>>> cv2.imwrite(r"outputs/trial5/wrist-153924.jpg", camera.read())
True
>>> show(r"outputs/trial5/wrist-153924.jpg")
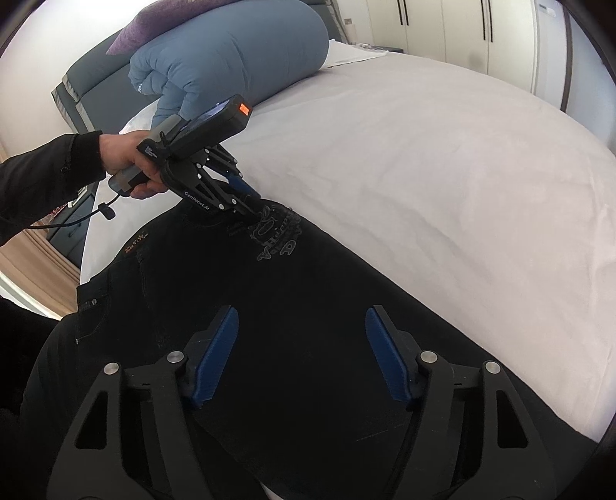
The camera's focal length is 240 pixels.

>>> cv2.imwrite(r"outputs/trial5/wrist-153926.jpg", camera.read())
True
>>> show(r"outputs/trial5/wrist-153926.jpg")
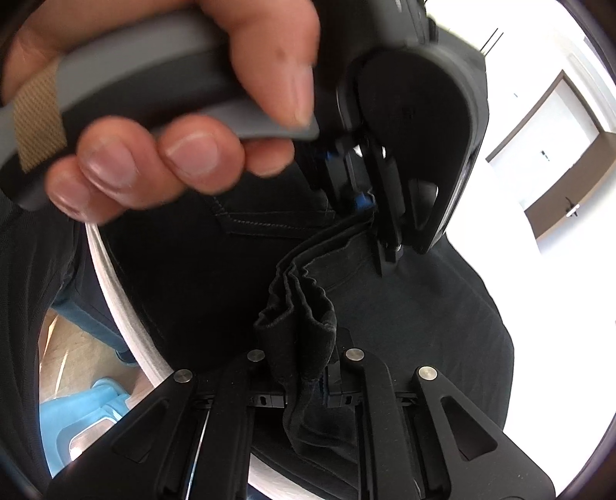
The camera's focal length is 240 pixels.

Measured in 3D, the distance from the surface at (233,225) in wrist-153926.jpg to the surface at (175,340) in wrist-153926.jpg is 3.3 inches.
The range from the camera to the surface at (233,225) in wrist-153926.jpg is 6.2 inches.
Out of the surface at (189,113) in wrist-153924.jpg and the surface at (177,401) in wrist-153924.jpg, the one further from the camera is the surface at (189,113) in wrist-153924.jpg.
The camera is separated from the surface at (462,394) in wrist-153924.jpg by 2.5 inches.
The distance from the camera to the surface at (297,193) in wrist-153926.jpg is 8.0 inches.
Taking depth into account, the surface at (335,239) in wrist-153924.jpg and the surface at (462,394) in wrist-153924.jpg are 8.7 inches apart.
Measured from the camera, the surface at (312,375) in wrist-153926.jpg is 2.8 inches away.
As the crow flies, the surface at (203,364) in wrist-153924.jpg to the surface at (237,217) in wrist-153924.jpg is 10.1 inches.
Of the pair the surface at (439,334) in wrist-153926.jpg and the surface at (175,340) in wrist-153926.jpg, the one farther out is the surface at (439,334) in wrist-153926.jpg.
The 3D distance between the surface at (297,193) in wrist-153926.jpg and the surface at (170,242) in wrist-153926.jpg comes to 4.4 inches.
